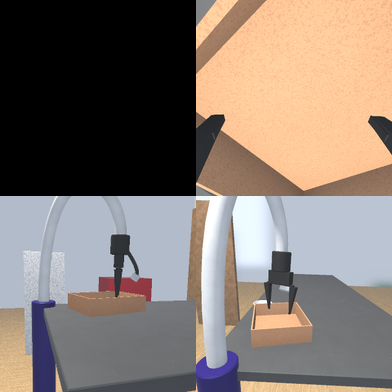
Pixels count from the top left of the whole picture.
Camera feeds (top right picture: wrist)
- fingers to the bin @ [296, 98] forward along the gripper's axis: 3.9 cm
